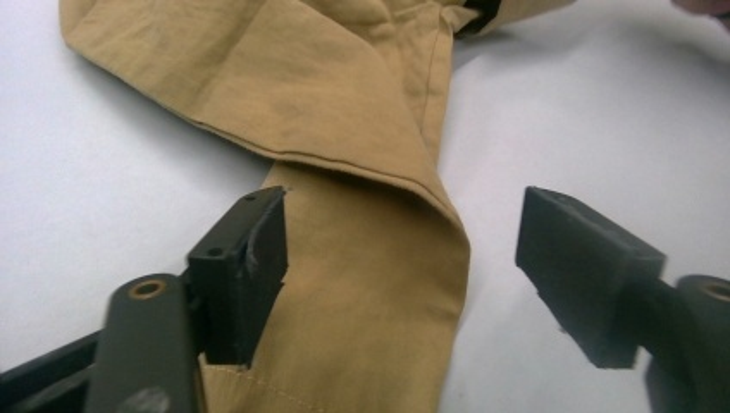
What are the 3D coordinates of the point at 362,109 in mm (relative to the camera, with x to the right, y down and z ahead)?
(-1, -40, 153)

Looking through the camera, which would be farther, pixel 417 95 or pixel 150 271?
pixel 417 95

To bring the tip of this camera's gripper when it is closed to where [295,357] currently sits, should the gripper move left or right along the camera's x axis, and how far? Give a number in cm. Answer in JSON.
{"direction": "left", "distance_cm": 2.8}

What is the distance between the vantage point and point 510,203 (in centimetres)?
17.4

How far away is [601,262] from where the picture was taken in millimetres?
72

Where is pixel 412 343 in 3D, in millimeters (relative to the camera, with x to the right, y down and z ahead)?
(14, 40, 108)

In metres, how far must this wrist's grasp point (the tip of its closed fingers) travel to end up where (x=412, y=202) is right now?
0.03

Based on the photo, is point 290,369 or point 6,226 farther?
point 6,226

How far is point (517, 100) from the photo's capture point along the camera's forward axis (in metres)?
0.23

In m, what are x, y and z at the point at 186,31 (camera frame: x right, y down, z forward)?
(-0.082, -0.081, 0.171)

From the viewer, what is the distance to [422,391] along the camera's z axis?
3.92 inches

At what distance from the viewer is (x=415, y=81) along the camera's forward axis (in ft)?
0.66

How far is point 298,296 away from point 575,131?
19.0 centimetres

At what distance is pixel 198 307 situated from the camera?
6.7cm

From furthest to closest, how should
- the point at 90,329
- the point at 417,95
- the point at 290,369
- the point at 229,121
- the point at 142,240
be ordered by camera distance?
the point at 417,95 > the point at 229,121 > the point at 142,240 > the point at 90,329 > the point at 290,369

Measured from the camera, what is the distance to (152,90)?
0.17m

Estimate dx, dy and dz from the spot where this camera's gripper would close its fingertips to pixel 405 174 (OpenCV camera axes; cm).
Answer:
(0.4, -1.2, 1.2)

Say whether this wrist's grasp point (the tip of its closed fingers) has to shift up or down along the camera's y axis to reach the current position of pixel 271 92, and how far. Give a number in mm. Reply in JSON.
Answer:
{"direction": "up", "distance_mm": 53}

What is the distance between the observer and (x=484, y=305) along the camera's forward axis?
0.458ft

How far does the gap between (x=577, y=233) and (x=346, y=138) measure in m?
0.09

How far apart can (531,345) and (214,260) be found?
11.6 cm

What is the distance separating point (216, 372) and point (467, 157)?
0.15 m

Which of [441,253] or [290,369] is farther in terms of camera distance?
[441,253]

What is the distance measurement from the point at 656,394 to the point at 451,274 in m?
0.07

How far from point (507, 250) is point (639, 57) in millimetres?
234

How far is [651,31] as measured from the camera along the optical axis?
0.31m

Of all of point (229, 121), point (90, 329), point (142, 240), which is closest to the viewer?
point (90, 329)
